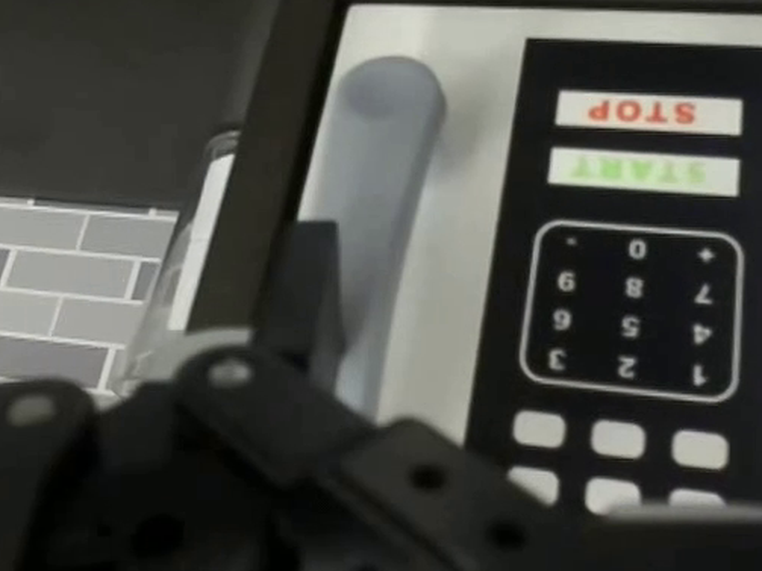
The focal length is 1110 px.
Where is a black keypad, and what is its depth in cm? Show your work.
Location: (630, 330)
Edge pixels: (527, 302), (740, 319)
Apparent size = sqrt((740 - 527)^2 + (319 - 302)^2) = 214 px
Actual size: about 3.5 cm
Distance from the camera = focal length * actual size / apparent size = 1110 * 3.5 / 214 = 18.2 cm
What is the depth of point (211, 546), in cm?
11.6
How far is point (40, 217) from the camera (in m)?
0.363
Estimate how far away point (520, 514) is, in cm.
8.8
